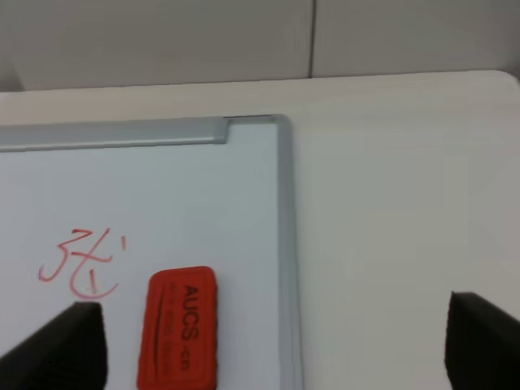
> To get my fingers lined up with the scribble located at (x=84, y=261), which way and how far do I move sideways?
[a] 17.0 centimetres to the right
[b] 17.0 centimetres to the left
b
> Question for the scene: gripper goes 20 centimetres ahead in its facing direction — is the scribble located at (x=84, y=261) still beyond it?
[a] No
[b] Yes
b
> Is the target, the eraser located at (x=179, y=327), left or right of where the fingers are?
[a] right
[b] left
b
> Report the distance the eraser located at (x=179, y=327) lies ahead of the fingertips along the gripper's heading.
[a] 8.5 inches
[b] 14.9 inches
a
